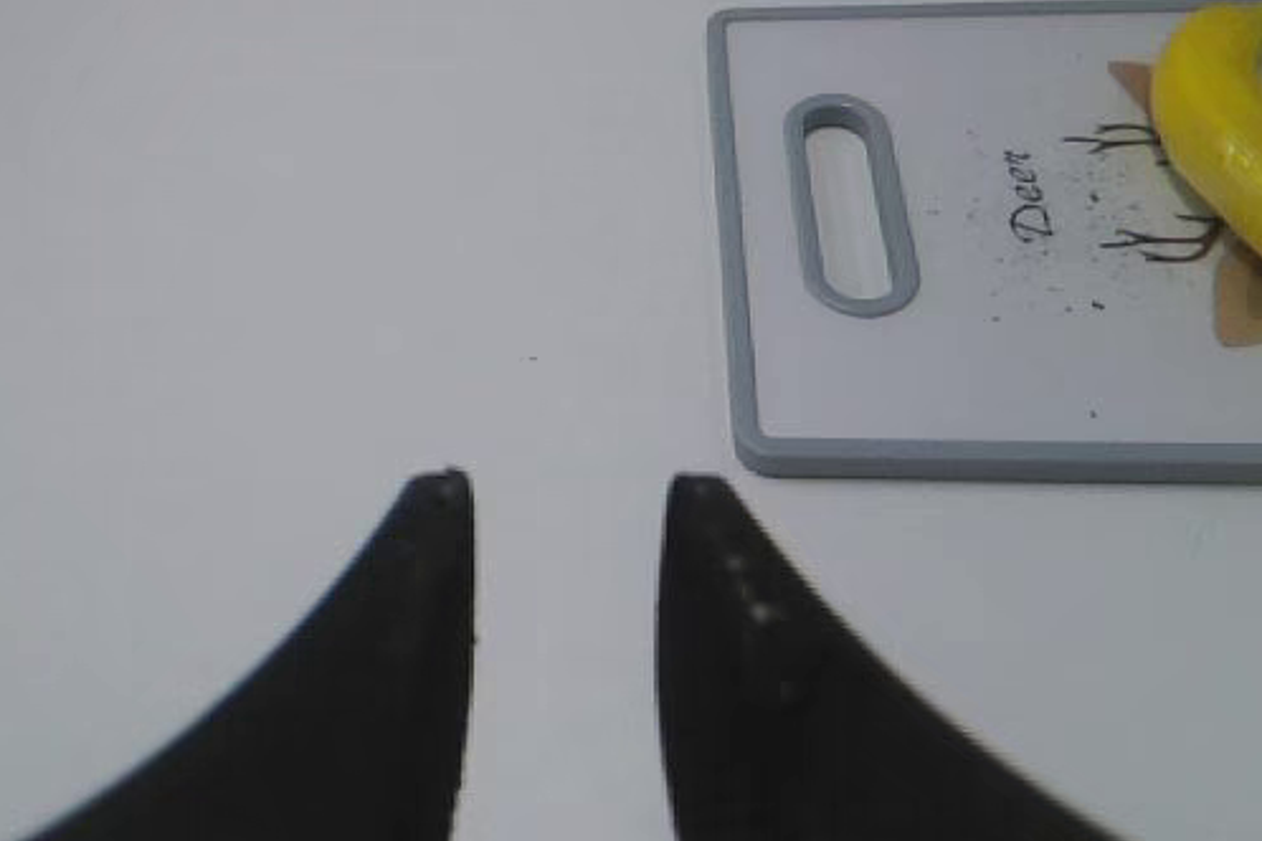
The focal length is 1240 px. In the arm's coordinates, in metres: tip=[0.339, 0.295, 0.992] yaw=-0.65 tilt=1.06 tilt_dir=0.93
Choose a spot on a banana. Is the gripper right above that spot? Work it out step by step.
Banana: at (1237, 150)
Spot straight below the gripper: below the picture
Gap right in the picture ≈ 0.232 m
Gap up in the picture ≈ 0.250 m
Picture right, in the arm's axes = (cos(yaw), sin(yaw)) = (cos(-0.65), sin(-0.65)) = (0.796, -0.605)
Picture up, in the arm's axes = (-sin(yaw), cos(yaw)) = (0.605, 0.796)
Move = gap right * picture right + gap up * picture up = 0.232 * (0.796, -0.605) + 0.250 * (0.605, 0.796) = (0.336, 0.059) m
Goal = tip + move = (0.339, 0.295) + (0.336, 0.059) = (0.675, 0.354) m
Distance to move = sqrt(0.336^2 + 0.059^2) = 0.341 m
Lined up (within 0.02 m)? 0.341 >= 0.02, so no
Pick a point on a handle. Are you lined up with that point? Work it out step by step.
Handle: at (817, 112)
Spot straight below the gripper: below the picture
Gap right in the picture ≈ 0.101 m
Gap up in the picture ≈ 0.304 m
Picture right, in the arm's axes = (cos(yaw), sin(yaw)) = (cos(-0.65), sin(-0.65)) = (0.796, -0.605)
Picture up, in the arm's axes = (-sin(yaw), cos(yaw)) = (0.605, 0.796)
Move = gap right * picture right + gap up * picture up = 0.101 * (0.796, -0.605) + 0.304 * (0.605, 0.796) = (0.264, 0.181) m
Goal = tip + move = (0.339, 0.295) + (0.264, 0.181) = (0.603, 0.476) m
Distance to move = sqrt(0.264^2 + 0.181^2) = 0.320 m
Lined up (within 0.02 m)? 0.320 >= 0.02, so no
